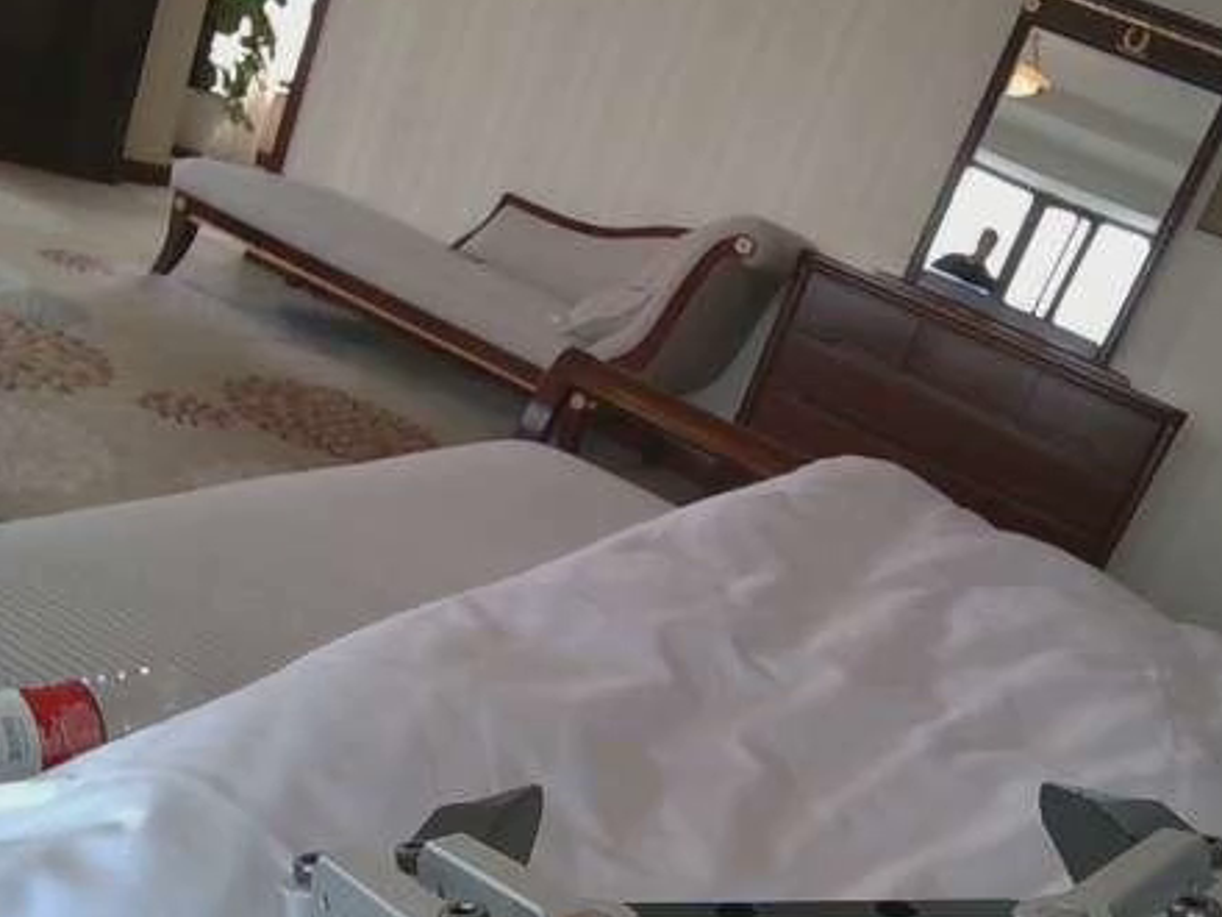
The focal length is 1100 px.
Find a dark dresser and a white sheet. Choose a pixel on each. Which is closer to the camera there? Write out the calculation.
Dark dresser: pixel (1037, 437), depth ≈ 297.1 cm
White sheet: pixel (815, 682), depth ≈ 73.8 cm
Compare the depths: 73.8 < 297.1
Closer to the camera: white sheet
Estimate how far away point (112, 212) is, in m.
3.77
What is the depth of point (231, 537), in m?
1.01
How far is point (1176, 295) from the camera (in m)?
3.23
